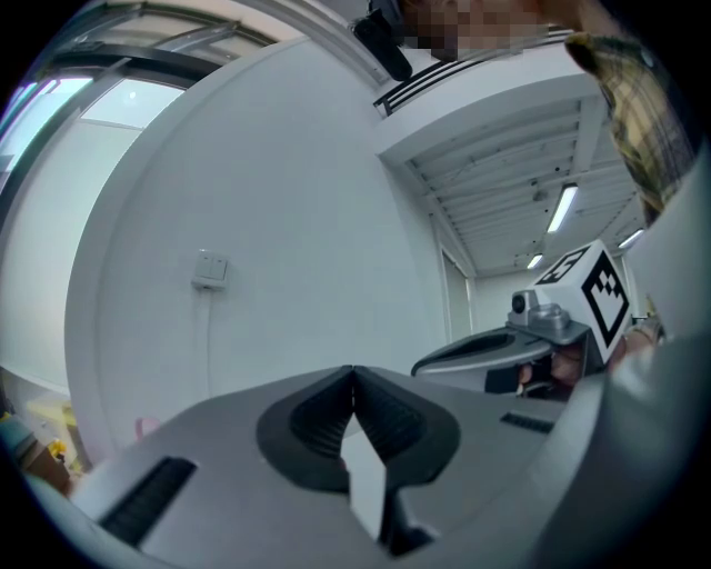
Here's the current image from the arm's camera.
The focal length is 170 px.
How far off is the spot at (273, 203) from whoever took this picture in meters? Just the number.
0.503
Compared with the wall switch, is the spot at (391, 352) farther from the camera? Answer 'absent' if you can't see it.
Yes.
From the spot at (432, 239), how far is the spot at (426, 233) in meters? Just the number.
0.207
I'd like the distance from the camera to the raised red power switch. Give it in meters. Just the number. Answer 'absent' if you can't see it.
absent
